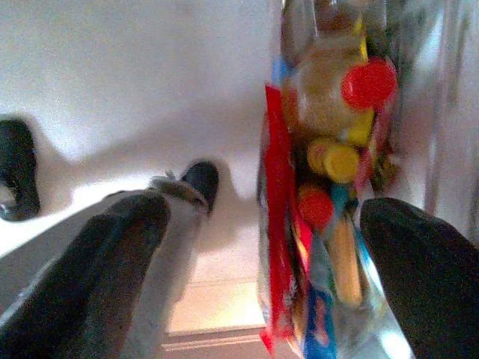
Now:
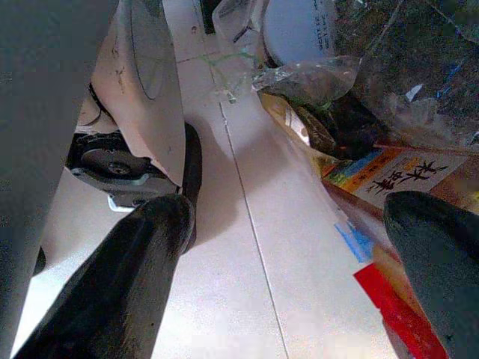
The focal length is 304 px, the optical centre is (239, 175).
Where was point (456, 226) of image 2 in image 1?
on the gripper
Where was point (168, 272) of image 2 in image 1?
on the gripper
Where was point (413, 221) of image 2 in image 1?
on the gripper
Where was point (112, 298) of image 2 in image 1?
on the gripper
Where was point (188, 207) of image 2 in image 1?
on the gripper
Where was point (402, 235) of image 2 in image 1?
on the gripper
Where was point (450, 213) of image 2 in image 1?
on the gripper
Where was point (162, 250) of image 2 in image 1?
on the gripper
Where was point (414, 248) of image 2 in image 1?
on the gripper
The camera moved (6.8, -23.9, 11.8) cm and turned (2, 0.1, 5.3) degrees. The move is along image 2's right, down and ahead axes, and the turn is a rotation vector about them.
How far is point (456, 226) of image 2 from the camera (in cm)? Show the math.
Match in image 1: it moves with the camera, so can't triangulate
Estimated depth ≈ 7.3 cm
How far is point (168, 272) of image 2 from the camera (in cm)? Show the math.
Match in image 1: it moves with the camera, so can't triangulate
Estimated depth ≈ 8.5 cm
